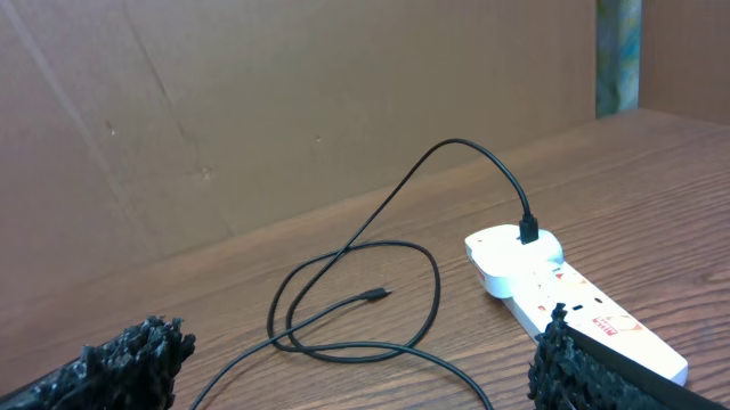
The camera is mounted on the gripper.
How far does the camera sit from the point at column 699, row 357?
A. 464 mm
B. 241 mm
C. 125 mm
B. 241 mm
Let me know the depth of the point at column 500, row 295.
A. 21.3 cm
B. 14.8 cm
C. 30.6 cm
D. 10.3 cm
C. 30.6 cm
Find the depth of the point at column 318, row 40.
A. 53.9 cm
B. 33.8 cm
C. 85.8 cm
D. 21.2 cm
A. 53.9 cm
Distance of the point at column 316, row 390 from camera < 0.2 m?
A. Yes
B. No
B. No
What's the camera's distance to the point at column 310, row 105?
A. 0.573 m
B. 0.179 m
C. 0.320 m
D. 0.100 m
A. 0.573 m
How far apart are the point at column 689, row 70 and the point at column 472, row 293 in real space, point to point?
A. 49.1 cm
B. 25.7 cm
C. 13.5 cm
A. 49.1 cm
